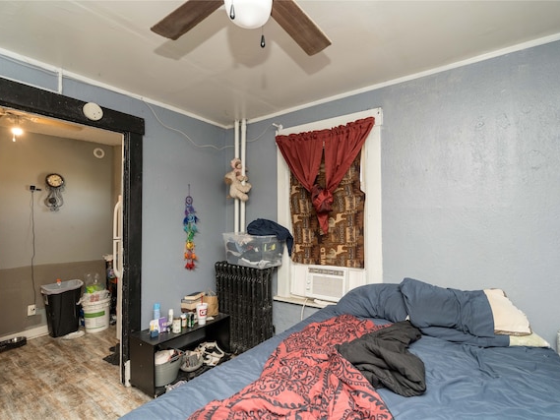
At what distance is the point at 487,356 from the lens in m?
1.52

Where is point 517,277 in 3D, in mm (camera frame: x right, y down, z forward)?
(1618, 463, 1881)

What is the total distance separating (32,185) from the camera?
144 inches

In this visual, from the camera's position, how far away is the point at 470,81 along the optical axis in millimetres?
2068

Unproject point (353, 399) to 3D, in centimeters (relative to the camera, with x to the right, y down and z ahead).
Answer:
(29, 74, 111)

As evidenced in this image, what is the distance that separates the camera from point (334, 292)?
263 centimetres

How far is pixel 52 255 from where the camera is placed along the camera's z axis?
3.82m

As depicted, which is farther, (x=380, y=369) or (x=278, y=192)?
(x=278, y=192)

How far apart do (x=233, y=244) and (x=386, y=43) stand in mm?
2231

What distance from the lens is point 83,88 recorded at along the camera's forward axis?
234 centimetres

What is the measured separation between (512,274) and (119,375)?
3307 millimetres

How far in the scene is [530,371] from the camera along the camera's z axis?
53.1 inches

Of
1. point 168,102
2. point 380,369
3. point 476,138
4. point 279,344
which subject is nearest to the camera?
point 380,369

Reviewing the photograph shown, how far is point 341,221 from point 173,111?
2.06m

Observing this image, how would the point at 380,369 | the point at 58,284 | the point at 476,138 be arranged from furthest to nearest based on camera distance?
the point at 58,284, the point at 476,138, the point at 380,369

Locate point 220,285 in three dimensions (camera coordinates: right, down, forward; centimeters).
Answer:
(-64, 83, 313)

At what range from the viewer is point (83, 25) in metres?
1.75

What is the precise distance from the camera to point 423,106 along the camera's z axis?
2.26 m

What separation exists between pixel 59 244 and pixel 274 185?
3.05 metres

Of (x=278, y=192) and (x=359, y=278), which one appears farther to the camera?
(x=278, y=192)

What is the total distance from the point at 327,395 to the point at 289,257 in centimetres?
187

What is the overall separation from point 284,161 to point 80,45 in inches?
73.6

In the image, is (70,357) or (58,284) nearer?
(70,357)
